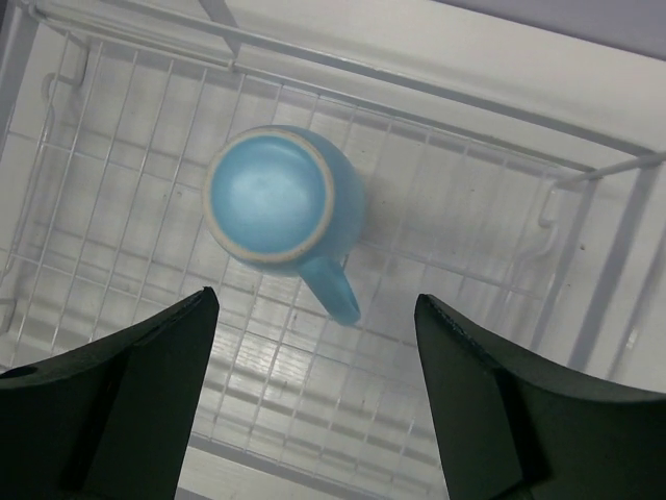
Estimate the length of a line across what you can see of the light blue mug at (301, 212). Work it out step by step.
True size ≈ 6.5 cm
Edge pixels: (265, 271), (340, 151)
Size in the image = √((340 − 265)² + (271 − 151)²) = 142 px
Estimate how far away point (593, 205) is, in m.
0.30
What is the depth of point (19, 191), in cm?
34.0
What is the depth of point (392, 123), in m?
0.31
